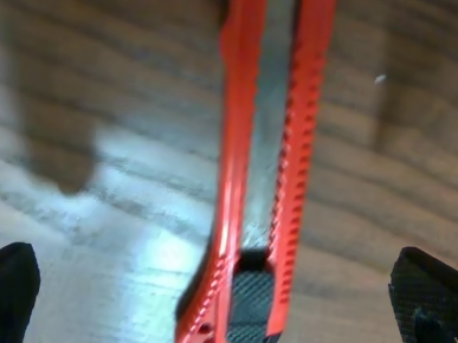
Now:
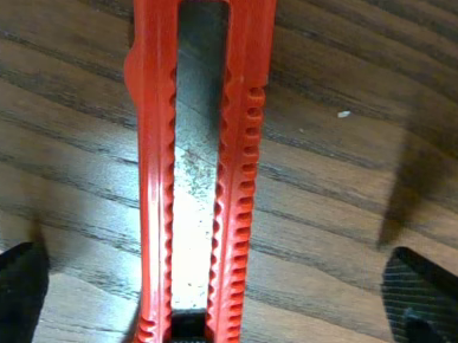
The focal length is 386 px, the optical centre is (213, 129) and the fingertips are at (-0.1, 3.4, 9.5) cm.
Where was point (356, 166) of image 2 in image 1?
[388, 123]
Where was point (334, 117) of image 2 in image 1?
[371, 81]
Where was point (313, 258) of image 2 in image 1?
[351, 206]
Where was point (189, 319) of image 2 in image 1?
[253, 256]
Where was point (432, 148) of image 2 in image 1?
[449, 107]
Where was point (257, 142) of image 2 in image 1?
[317, 97]
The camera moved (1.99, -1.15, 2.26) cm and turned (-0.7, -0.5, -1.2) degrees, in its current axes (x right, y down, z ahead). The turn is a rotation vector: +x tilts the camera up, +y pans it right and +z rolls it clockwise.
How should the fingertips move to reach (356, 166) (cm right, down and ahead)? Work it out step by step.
Match in image 1: (388, 123)
Lens distortion: small
Corrected for the turn = (388, 123) rotated by (0.7, 0.5, 1.2) degrees = (392, 122)
Disparity in y = 122 - 166 = -44 px
Pixels from centre = 122 - 129 = -7 px
Depth = (focal length · move down - pixels from centre · move ahead) / disparity = (386 · (-1.15) - (-7) · 2.26) / (-44) = (-443.9 - (-15.82)) / (-44) = -428.08 / (-44) = 9.7 cm
Right of the camera = (x - centre x) · depth / focal length = (356 - 213) · 9.7 / 386 = 3.6 cm
Down from the camera = (y - centre y) · depth / focal length = (166 - 129) · 9.7 / 386 = 0.9 cm
Offset = (right, down, depth) - fingertips = (3.6, 0.9, 9.7) - (-0.1, 3.4, 9.5) = (3.7, -2.5, 0.2) cm
Between the fingers? no
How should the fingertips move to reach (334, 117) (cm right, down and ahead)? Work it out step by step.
Match in image 1: (371, 81)
Lens distortion: small
Corrected for the turn = (371, 81) rotated by (0.7, 0.5, 1.2) degrees = (376, 79)
Disparity in x = 376 - 334 = 42 px
Pixels from centre = 376 - 213 = 163 px
Depth = (focal length · move right - pixels from centre · move ahead) / disparity = (386 · 1.99 - 163 · 2.26) / 42 = (768.14 - 368.38) / 42 = 399.76 / 42 = 9.5 cm
Right of the camera = (x - centre x) · depth / focal length = (334 - 213) · 9.5 / 386 = 3.0 cm
Down from the camera = (y - centre y) · depth / focal length = (117 - 129) · 9.5 / 386 = -0.3 cm
Offset = (right, down, depth) - fingertips = (3.0, -0.3, 9.5) - (-0.1, 3.4, 9.5) = (3.1, -3.7, 0.0) cm
Between the fingers? no
